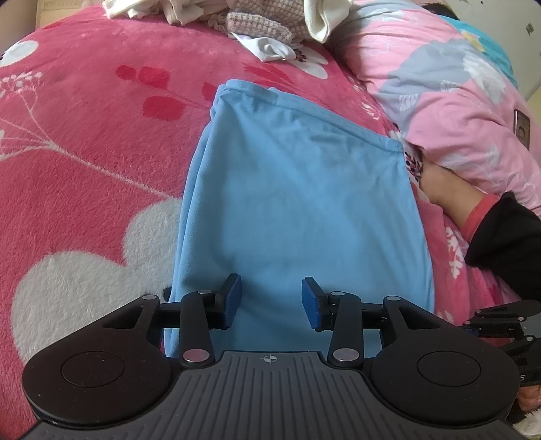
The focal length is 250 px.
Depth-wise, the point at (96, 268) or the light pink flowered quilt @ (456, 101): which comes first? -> The point at (96, 268) is closest.
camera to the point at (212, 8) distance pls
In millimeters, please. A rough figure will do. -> About 372 mm.
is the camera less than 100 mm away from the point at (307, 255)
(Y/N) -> N
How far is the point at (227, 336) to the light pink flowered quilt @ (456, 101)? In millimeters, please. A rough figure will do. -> I get 520 mm.
